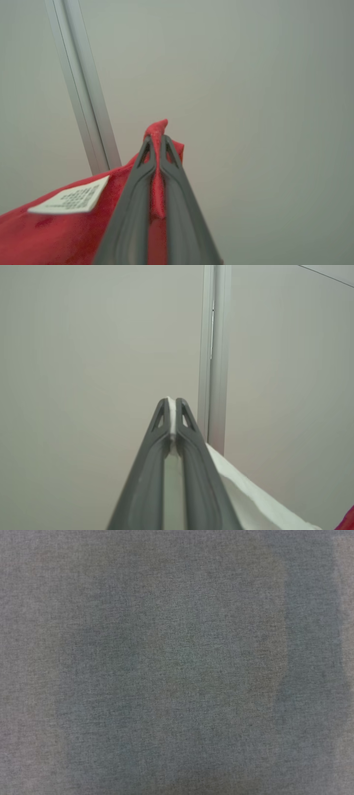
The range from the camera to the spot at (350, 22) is 339 millimeters.
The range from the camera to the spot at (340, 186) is 380 millimeters.
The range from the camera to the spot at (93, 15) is 331 millimeters.
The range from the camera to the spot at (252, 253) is 400 millimeters.
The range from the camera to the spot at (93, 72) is 345 millimeters.
